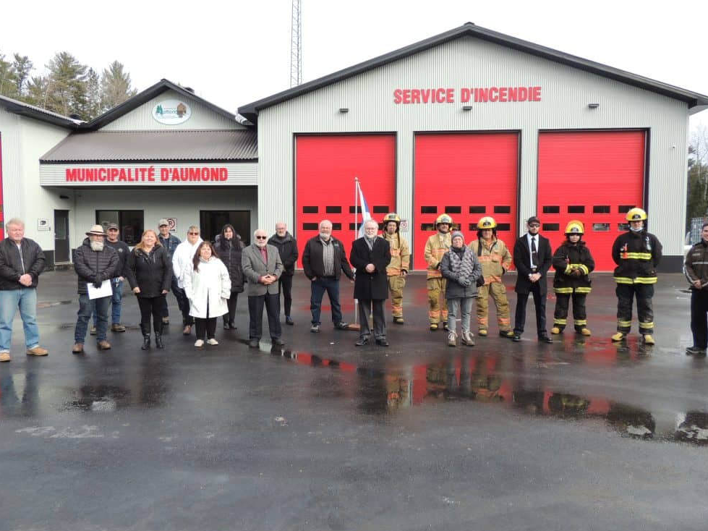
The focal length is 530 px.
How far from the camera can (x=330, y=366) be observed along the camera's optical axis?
685 cm

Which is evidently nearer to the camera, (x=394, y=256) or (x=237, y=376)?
(x=237, y=376)

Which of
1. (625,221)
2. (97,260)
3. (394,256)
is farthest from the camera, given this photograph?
(625,221)

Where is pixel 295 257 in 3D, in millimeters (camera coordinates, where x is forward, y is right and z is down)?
(9747, -1086, -154)

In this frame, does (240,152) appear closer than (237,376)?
No

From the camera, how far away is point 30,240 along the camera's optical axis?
750 cm

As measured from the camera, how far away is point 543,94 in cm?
1812

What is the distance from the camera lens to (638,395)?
5.64 metres

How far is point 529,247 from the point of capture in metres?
8.48

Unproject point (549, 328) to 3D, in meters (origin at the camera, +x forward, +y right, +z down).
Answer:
(9.38, 3.50, 1.13)

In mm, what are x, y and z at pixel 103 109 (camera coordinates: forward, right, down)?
(59525, -28384, -17625)

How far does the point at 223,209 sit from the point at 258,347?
15.1m

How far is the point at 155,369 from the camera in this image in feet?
22.1

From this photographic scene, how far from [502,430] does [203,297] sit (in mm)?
4972

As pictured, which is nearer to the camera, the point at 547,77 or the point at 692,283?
the point at 692,283

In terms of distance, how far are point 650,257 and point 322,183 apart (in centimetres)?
1277

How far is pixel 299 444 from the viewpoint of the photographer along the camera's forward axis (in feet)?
14.3

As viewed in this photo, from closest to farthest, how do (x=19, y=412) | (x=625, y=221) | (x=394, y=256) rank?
(x=19, y=412), (x=394, y=256), (x=625, y=221)

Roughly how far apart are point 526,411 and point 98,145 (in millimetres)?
21272

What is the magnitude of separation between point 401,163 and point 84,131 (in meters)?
14.2

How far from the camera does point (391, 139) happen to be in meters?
18.9

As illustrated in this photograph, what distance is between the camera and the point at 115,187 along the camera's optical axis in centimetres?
2207

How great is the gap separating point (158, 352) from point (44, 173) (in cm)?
1638
